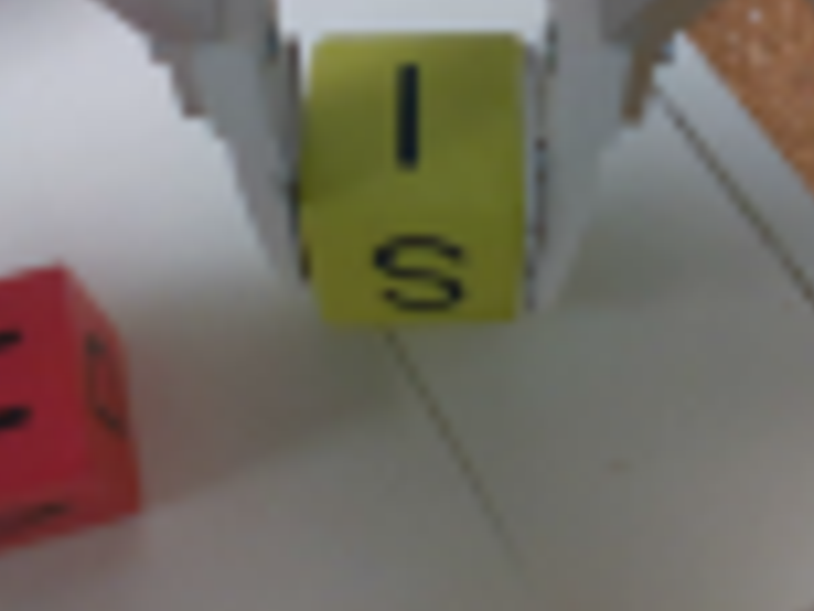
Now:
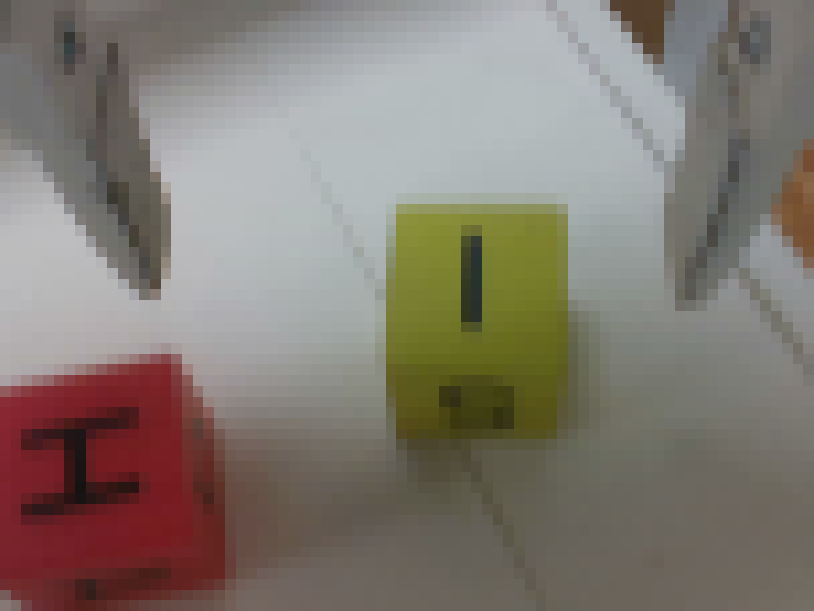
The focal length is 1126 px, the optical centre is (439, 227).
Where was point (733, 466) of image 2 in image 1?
[691, 355]
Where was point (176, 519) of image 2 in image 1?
[73, 451]
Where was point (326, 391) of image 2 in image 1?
[242, 295]
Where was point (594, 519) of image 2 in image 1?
[544, 421]
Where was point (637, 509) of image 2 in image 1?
[590, 407]
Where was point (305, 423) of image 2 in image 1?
[220, 331]
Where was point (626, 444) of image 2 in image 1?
[576, 338]
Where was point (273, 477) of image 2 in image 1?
[186, 392]
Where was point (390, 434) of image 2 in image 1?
[317, 339]
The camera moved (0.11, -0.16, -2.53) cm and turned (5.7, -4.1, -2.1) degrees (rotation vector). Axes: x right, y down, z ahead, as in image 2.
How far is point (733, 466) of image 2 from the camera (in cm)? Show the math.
Same point in image 1: (691, 355)
Lens distortion: small
Without the rotation = (691, 355) rotated by (-5.7, 4.1, 2.1) degrees = (775, 485)
Disparity in x = 775 − 733 = 42 px
Pixels from centre = 775 − 439 = 336 px
Depth = (focal length × move right − pixels from centre × move ahead) ÷ disparity = (1126 × 0.11 − 336 × (-2.53)) ÷ 42 = (123.86 − (-850.08)) ÷ 42 = 973.94 ÷ 42 = 23.2 cm
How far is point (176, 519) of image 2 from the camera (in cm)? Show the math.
Same point in image 1: (73, 451)
Lens distortion: small
Without the rotation = (73, 451) rotated by (-5.7, 4.1, 2.1) degrees = (143, 552)
Disparity in x = 143 − 176 = -33 px
Pixels from centre = 143 − 439 = -296 px
Depth = (focal length × move right − pixels from centre × move ahead) ÷ disparity = (1126 × 0.11 − (-296) × (-2.53)) ÷ (-33) = (123.86 − 748.88) ÷ (-33) = -625.02 ÷ (-33) = 18.9 cm
